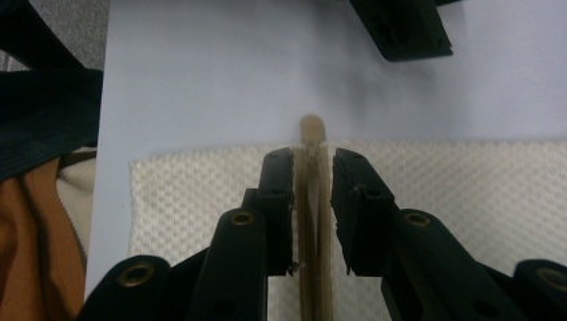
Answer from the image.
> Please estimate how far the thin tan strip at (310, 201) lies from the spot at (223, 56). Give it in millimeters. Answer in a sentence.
It comes to 84 millimetres.
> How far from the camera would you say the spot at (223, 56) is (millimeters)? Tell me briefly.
Estimated at 143 millimetres.
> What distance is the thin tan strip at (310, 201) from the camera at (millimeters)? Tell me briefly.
Close to 111 millimetres.
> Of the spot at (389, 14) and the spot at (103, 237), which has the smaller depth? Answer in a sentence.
That's the spot at (389, 14).
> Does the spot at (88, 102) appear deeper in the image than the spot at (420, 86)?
Yes.
